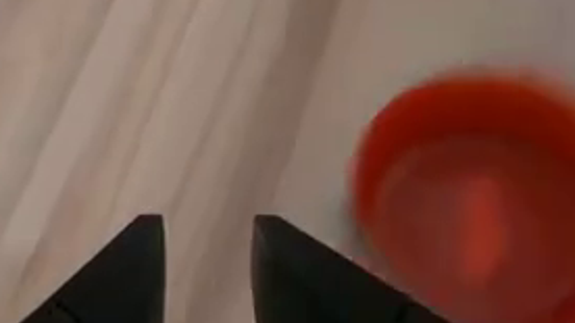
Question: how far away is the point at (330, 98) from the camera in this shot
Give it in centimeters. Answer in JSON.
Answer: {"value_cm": 39.7}

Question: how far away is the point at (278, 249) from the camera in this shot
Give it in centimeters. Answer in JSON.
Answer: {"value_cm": 9.4}

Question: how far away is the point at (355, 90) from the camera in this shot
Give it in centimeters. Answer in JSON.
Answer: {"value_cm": 39.9}

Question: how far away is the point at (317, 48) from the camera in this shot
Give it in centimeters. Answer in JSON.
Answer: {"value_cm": 40.9}

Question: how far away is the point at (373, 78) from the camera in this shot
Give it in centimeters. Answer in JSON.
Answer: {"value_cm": 40.2}

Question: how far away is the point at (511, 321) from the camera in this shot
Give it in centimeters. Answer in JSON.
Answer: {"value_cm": 30.6}

